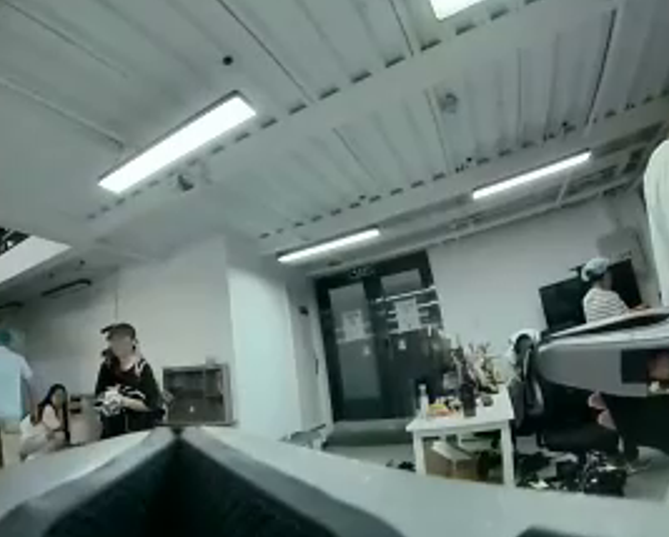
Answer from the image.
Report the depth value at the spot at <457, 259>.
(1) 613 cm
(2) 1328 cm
1
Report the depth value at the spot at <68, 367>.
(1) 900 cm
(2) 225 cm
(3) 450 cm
3
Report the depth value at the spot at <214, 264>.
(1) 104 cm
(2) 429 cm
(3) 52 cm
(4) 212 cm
2
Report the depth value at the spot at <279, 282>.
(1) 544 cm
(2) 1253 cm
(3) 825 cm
1
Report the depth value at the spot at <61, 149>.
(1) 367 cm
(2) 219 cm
2
